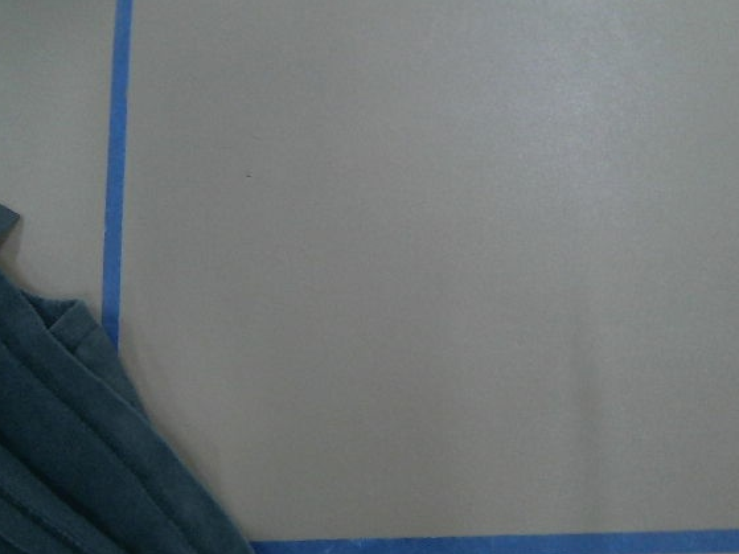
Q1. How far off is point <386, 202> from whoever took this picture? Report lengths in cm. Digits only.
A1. 31.1

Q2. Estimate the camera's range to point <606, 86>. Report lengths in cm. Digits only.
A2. 30.8

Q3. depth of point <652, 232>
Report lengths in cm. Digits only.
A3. 29.0

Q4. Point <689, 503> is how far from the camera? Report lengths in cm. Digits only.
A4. 26.3

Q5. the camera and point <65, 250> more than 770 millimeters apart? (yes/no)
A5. No

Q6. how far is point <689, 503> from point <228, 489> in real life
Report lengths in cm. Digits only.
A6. 20.9

